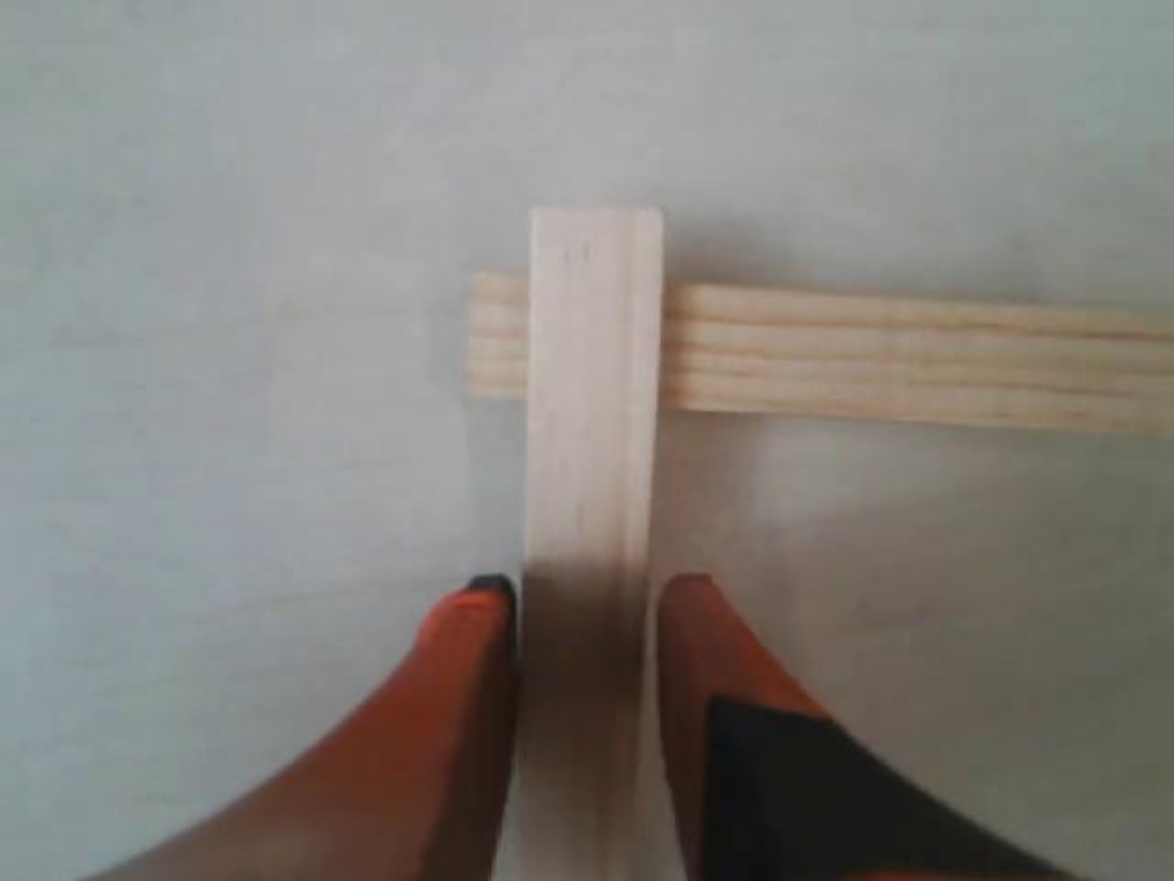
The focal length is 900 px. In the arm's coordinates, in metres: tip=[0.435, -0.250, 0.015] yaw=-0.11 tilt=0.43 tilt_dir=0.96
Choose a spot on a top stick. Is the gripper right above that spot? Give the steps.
Top stick: pixel (595, 404)
Spot straight below the gripper: (596, 640)
Gap right in the image ~ -0.002 m
Gap up in the image ~ 0.031 m
Image right, in the arm's axes = (cos(yaw), sin(yaw)) = (cos(-0.11), sin(-0.11)) = (0.994, -0.110)
Image up, in the arm's axes = (-sin(yaw), cos(yaw)) = (0.110, 0.994)
Move = gap right * image right + gap up * image up = -0.002 * (0.994, -0.110) + 0.031 * (0.110, 0.994) = (0.001, 0.031) m
Target = tip + move = (0.435, -0.250) + (0.001, 0.031) = (0.436, -0.219) m
Length of the move = sqrt(0.001**2 + 0.031**2) = 0.031 m
Lined up (within 0.02 m)? 0.031 >= 0.02, so no
